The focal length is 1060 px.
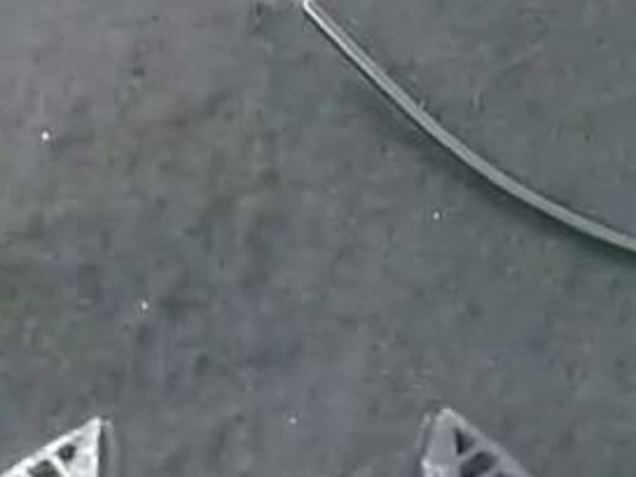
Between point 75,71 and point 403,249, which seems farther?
point 75,71

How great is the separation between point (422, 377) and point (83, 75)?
0.323ft

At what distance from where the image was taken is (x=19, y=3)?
0.24 metres

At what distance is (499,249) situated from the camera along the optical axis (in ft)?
0.65

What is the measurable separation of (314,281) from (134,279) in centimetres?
3.5

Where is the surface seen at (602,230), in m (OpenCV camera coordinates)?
(0.050, -0.001, 0.197)

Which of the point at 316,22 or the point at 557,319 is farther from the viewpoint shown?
the point at 316,22

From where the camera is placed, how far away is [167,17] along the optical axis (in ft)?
0.76

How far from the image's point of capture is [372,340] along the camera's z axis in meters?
0.19

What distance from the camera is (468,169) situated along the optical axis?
0.21 m

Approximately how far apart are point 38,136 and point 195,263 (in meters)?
0.05

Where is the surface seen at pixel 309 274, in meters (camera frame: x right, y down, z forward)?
(-0.002, 0.007, 0.201)

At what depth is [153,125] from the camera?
0.720 ft

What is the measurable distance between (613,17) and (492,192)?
1.74 inches

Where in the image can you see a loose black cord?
(531, 199)

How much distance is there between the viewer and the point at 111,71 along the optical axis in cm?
22.7

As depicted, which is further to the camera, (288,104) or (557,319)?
(288,104)

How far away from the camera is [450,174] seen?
0.678ft
